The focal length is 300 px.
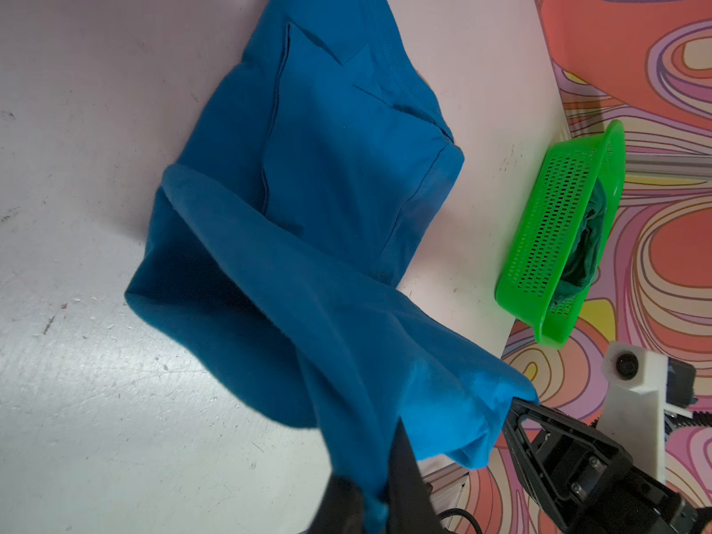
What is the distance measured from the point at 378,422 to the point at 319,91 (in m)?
0.22

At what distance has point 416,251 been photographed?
363mm

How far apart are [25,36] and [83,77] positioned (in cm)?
2.0

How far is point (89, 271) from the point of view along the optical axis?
0.17 metres

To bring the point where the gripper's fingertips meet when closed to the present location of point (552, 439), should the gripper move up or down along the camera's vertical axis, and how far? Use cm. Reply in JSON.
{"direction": "down", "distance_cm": 7.2}

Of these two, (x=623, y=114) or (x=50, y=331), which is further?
(x=623, y=114)

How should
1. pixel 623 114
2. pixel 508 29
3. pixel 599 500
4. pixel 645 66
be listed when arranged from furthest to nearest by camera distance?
1. pixel 623 114
2. pixel 645 66
3. pixel 508 29
4. pixel 599 500

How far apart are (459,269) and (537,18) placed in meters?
0.35

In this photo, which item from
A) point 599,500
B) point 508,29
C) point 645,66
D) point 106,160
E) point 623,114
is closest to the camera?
point 106,160

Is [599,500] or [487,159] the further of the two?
[487,159]

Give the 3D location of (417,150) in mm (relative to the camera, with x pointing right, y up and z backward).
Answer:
(62, 107, -290)

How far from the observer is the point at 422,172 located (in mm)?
308

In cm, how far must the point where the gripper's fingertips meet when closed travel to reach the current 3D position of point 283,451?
25.8

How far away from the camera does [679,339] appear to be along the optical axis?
0.53 m

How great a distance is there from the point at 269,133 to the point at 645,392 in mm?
320

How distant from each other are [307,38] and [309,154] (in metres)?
0.07

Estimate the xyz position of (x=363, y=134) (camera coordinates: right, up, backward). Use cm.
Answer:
(0.8, 10.8, -26.0)

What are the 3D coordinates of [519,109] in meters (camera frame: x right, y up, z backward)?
(0.248, 0.222, -0.434)

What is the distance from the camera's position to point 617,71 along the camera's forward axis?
47.1cm

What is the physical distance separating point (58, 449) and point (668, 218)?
93.4 cm

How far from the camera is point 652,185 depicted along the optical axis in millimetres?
612

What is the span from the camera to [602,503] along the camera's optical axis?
0.626 feet

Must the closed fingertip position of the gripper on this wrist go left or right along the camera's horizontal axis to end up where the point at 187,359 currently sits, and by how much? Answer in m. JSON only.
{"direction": "left", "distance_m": 0.124}

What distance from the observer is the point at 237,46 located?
18.8 centimetres

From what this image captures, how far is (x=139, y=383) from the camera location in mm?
207

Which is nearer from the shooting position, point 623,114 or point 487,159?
point 487,159

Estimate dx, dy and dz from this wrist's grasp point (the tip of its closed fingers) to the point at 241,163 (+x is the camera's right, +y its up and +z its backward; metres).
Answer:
(-0.080, 0.114, -0.107)
